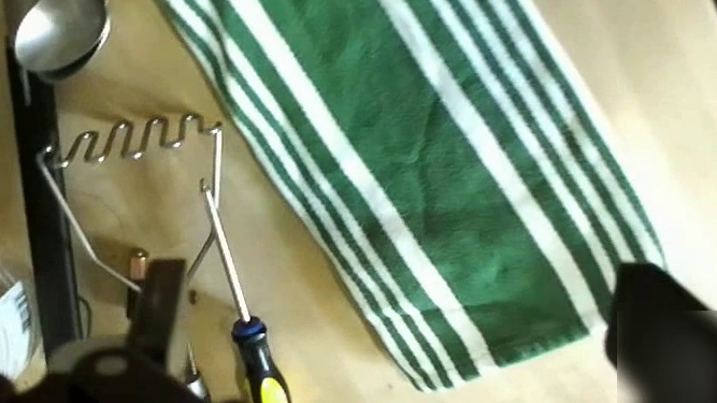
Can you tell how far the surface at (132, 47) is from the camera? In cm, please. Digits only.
45.9

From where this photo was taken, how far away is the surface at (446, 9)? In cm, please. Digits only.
42.9

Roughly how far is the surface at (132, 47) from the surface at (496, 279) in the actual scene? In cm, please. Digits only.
25.5

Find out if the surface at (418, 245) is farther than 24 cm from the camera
yes

